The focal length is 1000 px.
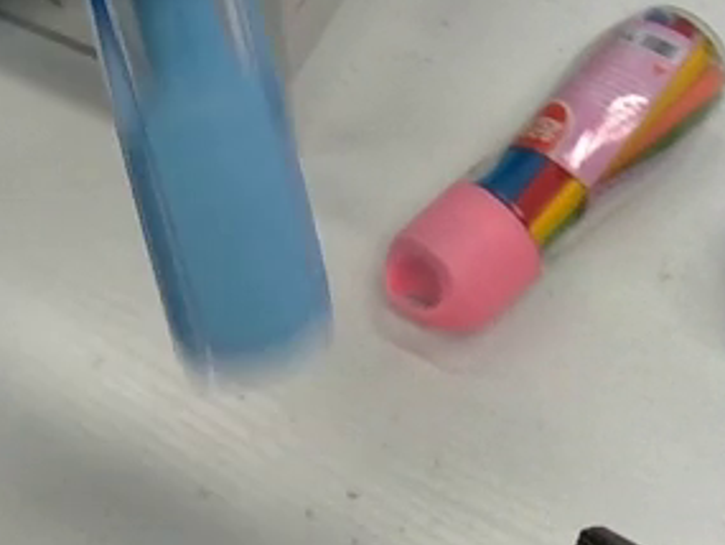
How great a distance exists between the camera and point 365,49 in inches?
15.74

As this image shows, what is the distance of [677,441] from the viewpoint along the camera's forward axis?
334 millimetres

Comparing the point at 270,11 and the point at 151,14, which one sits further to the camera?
the point at 270,11

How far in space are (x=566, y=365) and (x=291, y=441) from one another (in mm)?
97

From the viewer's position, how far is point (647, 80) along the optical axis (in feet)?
1.115

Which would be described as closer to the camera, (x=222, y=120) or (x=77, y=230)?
(x=222, y=120)

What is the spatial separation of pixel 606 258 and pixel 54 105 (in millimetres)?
214

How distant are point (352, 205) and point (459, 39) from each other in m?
0.081

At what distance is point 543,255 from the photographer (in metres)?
0.337

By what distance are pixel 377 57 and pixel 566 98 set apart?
3.35 inches

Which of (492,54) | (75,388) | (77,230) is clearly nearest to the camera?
(75,388)

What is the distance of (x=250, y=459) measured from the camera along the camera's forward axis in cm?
33.1

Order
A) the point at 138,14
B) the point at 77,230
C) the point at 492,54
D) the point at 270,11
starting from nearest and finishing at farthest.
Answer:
the point at 138,14 < the point at 270,11 < the point at 77,230 < the point at 492,54

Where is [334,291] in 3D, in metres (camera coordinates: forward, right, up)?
(0.357, -0.010, -0.007)

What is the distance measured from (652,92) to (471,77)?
7.7cm

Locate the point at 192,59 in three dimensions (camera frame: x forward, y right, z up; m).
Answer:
(0.147, -0.025, 0.030)

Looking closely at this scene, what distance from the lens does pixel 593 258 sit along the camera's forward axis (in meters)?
0.362

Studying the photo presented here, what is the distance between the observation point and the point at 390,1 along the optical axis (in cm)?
40.9

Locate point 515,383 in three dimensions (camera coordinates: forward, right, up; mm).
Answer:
(343, 51, -38)

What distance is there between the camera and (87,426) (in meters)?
0.335

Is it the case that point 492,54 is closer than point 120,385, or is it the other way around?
point 120,385

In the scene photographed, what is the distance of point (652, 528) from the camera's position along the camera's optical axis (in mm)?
322

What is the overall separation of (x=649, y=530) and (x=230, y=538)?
0.136 metres
